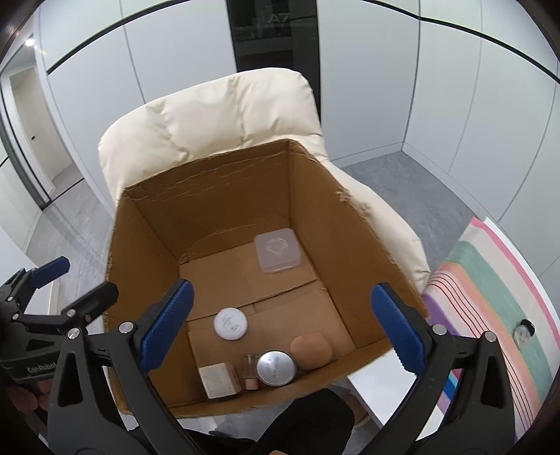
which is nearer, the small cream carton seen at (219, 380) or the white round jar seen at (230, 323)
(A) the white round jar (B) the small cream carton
B
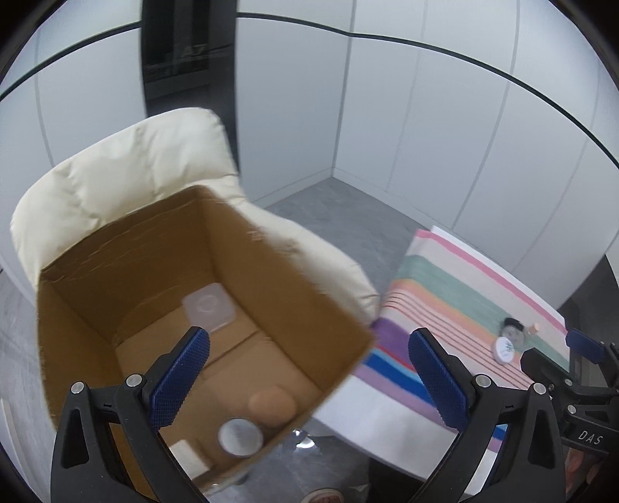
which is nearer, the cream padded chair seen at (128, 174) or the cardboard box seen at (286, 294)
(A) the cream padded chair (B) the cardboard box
B
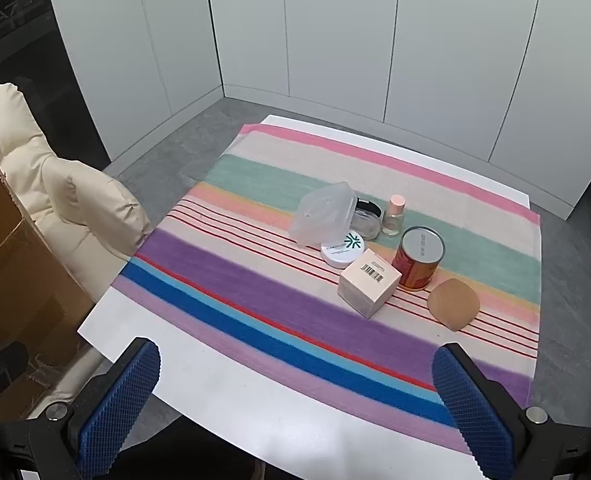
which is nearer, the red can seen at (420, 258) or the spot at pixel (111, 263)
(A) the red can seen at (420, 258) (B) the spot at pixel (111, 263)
A
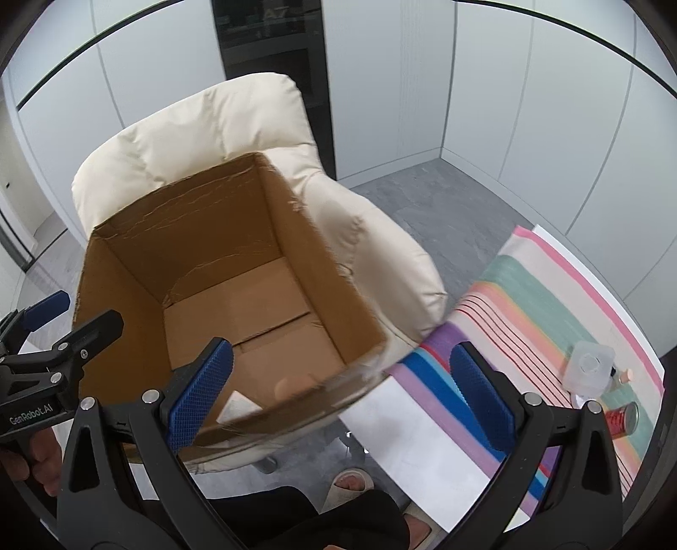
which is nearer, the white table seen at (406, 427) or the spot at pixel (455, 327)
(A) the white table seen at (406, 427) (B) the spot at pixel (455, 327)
A
